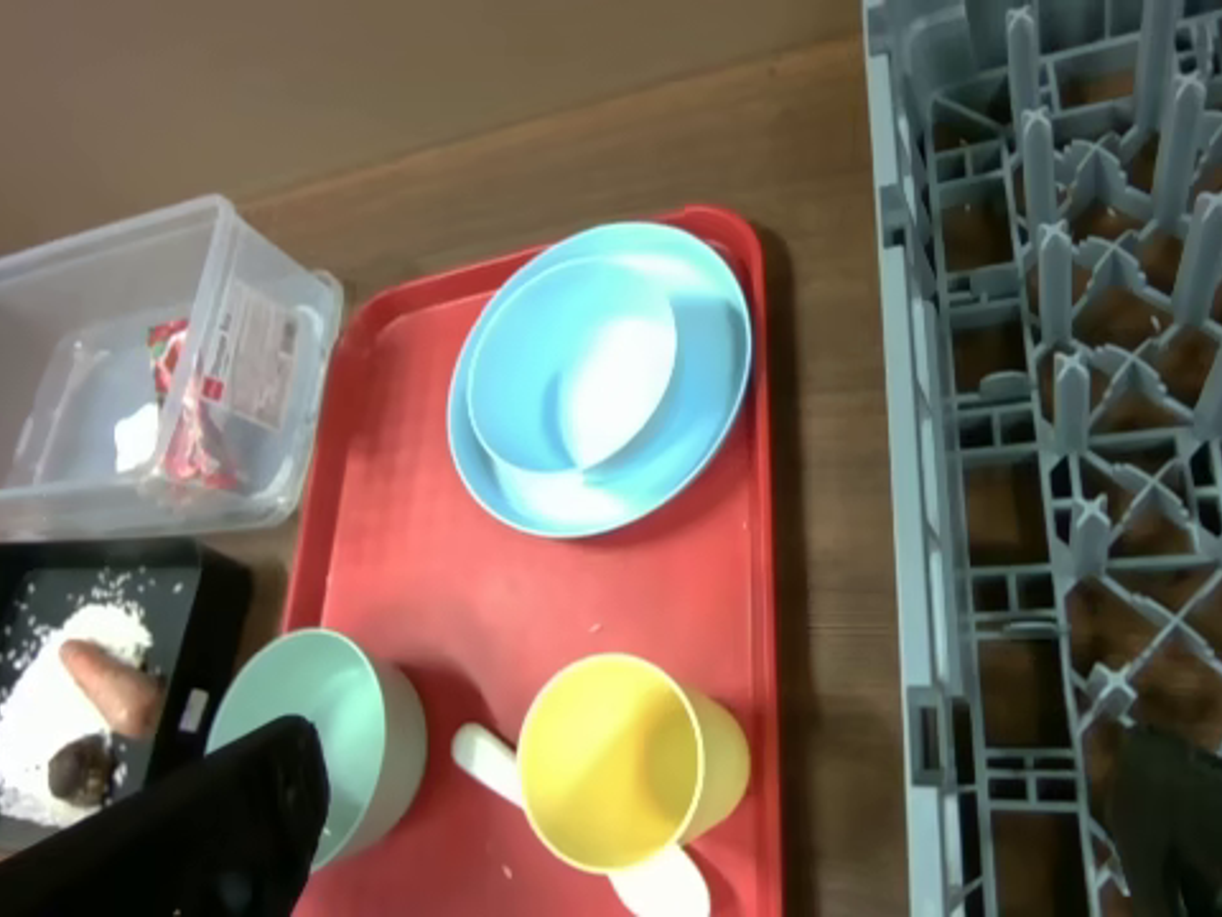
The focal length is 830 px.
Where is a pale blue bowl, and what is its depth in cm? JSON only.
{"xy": [563, 505], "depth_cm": 44.0}
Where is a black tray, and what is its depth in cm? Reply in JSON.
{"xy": [8, 582], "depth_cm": 60.5}
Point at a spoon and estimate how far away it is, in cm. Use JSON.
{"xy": [670, 877], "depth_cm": 35.1}
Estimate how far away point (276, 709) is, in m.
0.44
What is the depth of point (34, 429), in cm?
64.8
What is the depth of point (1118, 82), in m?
0.40
